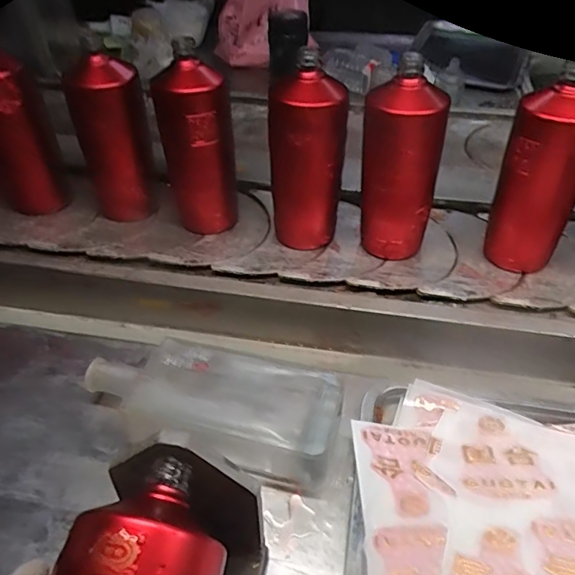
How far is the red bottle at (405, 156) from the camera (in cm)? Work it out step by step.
Endpoints: (415, 52), (382, 258)
Actual size: about 23.1 cm
Size in pixels = sqrt((415 - 382)^2 + (258 - 52)^2) = 209 px
Focal length: about 510 px
Depth = focal length * actual size / size in pixels = 510 * 23.1 / 209 = 56.4 cm
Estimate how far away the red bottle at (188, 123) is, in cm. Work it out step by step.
Endpoints: (175, 37), (219, 233)
Actual size: about 24.8 cm
Size in pixels = sqrt((219 - 175)^2 + (233 - 37)^2) = 201 px
Depth = focal length * actual size / size in pixels = 510 * 24.8 / 201 = 62.9 cm
